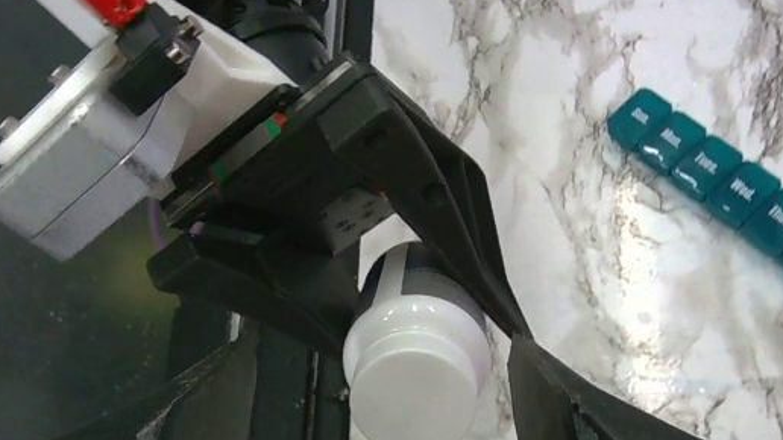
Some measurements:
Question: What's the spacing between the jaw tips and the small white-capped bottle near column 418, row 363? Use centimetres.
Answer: 2.7

